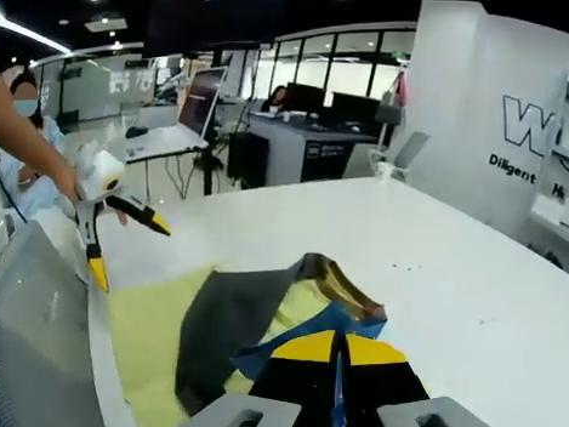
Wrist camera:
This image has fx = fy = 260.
Operator: is the wall @ (499, 96) behind the surface at (444, 356) depth-wise
Robot: yep
Operator: What's the distance from my viewpoint to the surface at (453, 126)? Tell me briefly.
Robot: About 6.5 feet from the camera.
Operator: Report the depth value at the surface at (334, 67). Tell me briefly.
Robot: Close to 13.0 feet.
Operator: Please tell me the depth of the surface at (186, 117) as seen from the camera. Tell me briefly.
Robot: About 2.9 feet.
Operator: Where along the depth axis is the surface at (333, 47), counting from the camera? Answer in a sentence.
Robot: The camera is 12.8 feet from the surface at (333, 47).
Operator: For this image, determine the depth of the surface at (370, 134). Tell me briefly.
Robot: Close to 8.5 feet.
Operator: Given 2 feet, is the surface at (420, 206) nearer the camera than that?
Robot: nope
Operator: How much is the distance from the surface at (370, 134) to the wall @ (499, 96)? Tell me briefly.
Robot: ~4.8 feet
